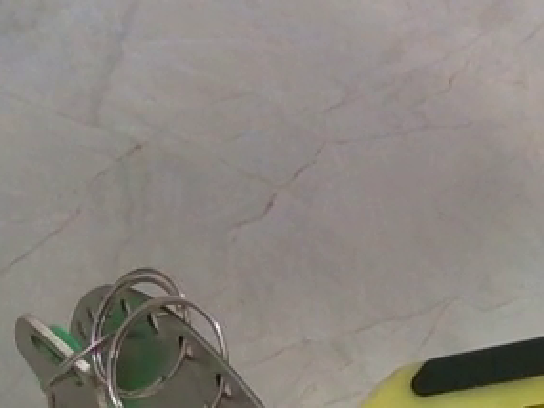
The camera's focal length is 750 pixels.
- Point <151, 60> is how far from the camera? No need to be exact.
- 31 cm
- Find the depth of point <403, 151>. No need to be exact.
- 34 cm
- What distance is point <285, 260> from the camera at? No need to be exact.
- 29 cm
